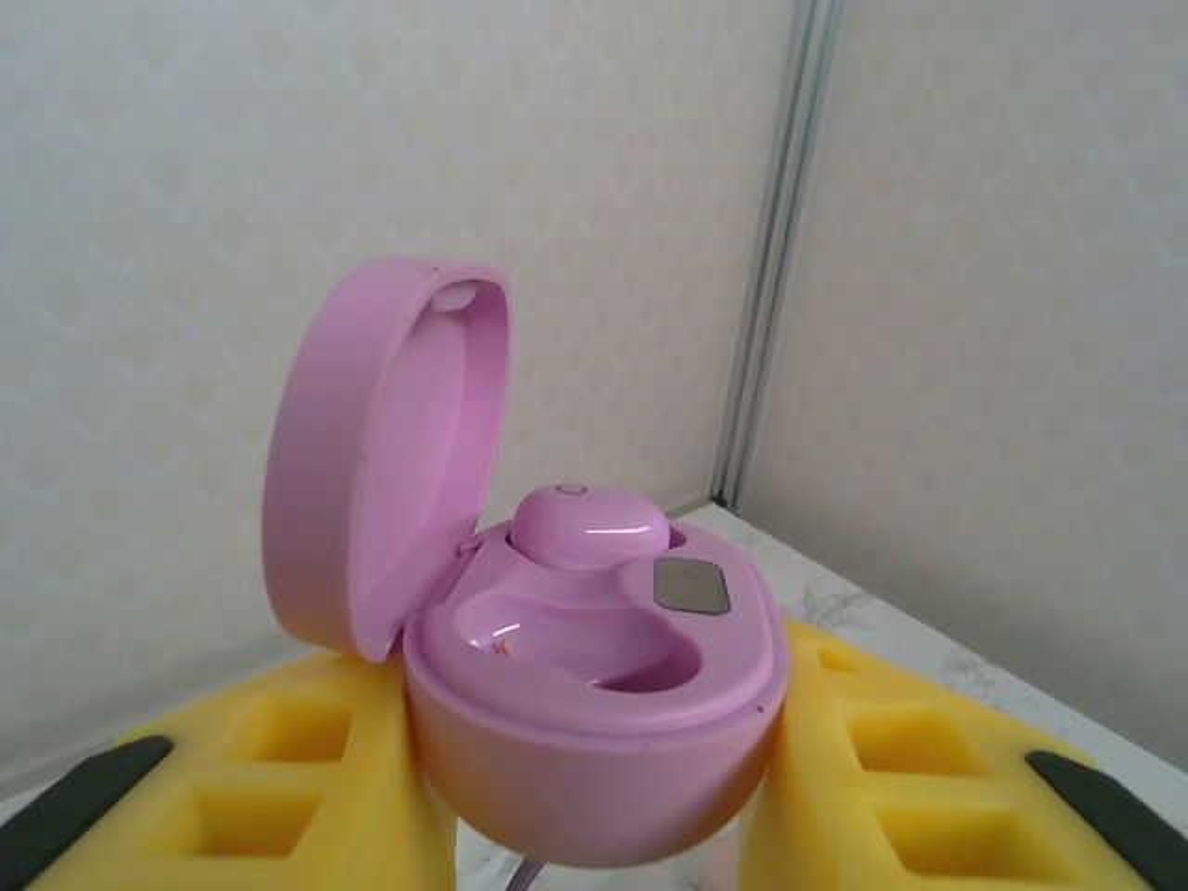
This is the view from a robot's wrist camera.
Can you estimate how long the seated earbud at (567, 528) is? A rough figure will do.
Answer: 2 cm
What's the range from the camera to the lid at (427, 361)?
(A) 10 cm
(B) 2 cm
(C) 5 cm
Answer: (A)
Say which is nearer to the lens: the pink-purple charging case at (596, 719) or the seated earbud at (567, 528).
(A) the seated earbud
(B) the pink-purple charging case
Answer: (B)
